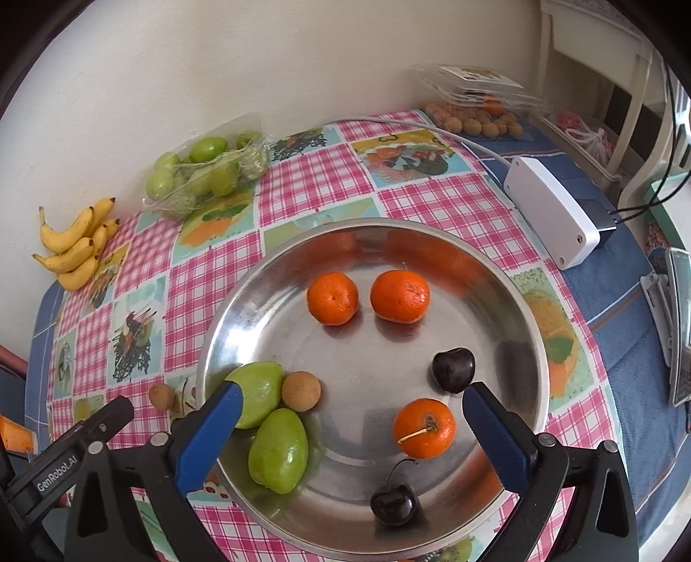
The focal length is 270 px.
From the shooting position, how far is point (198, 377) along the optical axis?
6.43 inches

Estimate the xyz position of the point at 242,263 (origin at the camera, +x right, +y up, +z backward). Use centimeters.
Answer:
(-10.5, 4.0, -24.3)

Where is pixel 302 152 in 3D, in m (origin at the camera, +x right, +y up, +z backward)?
(-0.065, 0.208, -0.317)

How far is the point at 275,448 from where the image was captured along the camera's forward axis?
0.137 meters

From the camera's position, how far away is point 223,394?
0.300 feet

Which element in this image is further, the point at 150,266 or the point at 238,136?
the point at 238,136

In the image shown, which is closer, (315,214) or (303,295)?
(303,295)

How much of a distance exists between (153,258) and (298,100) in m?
0.305

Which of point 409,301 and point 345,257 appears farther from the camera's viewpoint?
point 345,257

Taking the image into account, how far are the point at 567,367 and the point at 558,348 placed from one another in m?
0.018

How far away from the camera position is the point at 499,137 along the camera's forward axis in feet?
0.922

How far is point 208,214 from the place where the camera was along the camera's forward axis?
11.37 inches

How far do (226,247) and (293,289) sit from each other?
0.354 feet

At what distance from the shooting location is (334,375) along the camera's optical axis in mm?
184

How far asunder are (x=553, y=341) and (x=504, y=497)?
0.126 meters

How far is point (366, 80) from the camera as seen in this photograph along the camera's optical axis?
0.294 m

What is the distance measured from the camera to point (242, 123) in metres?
0.303

